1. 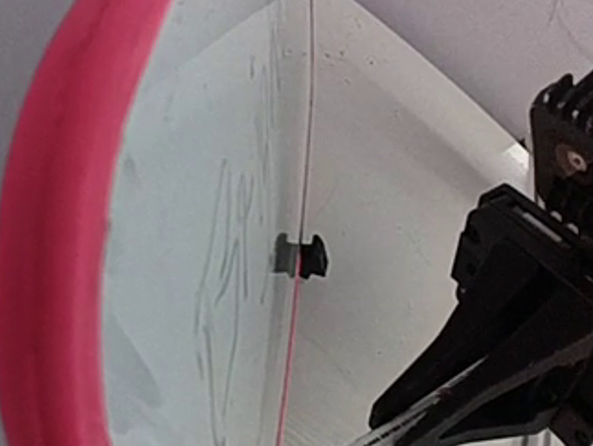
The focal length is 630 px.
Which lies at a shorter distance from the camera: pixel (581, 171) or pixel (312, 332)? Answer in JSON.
{"value": "pixel (581, 171)"}
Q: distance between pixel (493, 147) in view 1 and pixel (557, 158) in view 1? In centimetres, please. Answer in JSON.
{"value_cm": 55.8}
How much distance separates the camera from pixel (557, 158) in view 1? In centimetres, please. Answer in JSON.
{"value_cm": 18.5}
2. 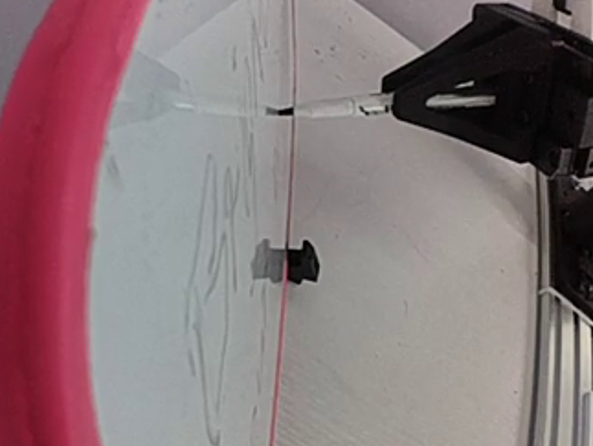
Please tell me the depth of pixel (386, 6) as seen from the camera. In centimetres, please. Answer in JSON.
{"value_cm": 72.7}
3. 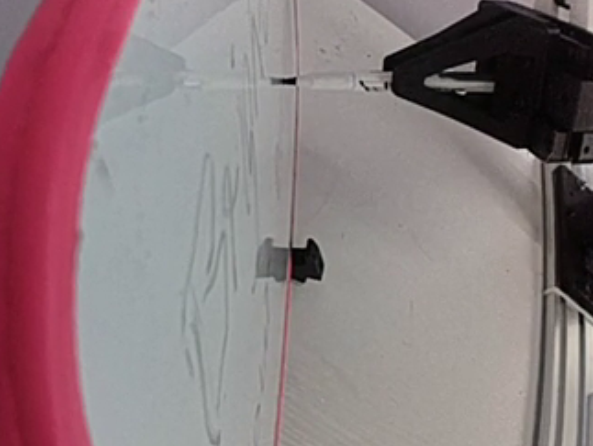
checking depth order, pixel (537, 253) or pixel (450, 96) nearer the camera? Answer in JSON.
{"value": "pixel (450, 96)"}
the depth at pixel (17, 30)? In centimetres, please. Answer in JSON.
{"value_cm": 40.1}
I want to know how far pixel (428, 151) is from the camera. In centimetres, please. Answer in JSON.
{"value_cm": 58.9}
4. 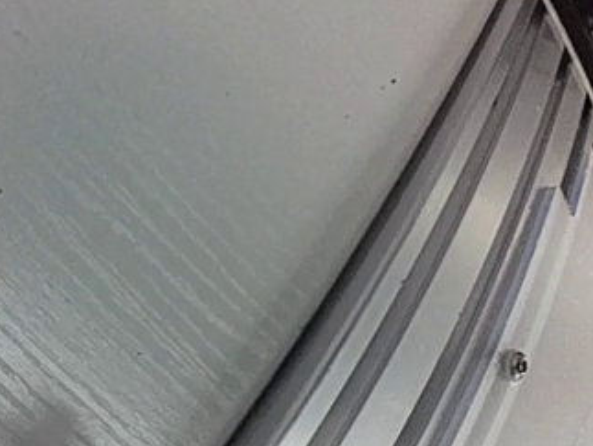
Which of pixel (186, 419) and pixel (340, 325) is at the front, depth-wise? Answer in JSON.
{"value": "pixel (186, 419)"}
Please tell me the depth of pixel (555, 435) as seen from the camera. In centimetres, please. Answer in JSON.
{"value_cm": 24.8}
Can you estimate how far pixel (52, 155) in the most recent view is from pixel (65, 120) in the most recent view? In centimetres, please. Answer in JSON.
{"value_cm": 0.9}
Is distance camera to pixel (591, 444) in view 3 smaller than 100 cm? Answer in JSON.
{"value": true}
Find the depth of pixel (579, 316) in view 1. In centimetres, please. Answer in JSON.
{"value_cm": 20.4}
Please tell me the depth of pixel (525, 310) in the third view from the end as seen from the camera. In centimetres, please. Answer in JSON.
{"value_cm": 54.8}
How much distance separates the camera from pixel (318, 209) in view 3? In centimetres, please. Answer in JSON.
{"value_cm": 46.0}
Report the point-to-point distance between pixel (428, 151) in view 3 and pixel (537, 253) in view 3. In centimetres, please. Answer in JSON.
{"value_cm": 15.3}
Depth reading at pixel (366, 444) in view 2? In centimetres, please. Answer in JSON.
{"value_cm": 37.4}
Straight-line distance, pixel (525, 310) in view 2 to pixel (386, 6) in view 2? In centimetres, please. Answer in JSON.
{"value_cm": 39.5}
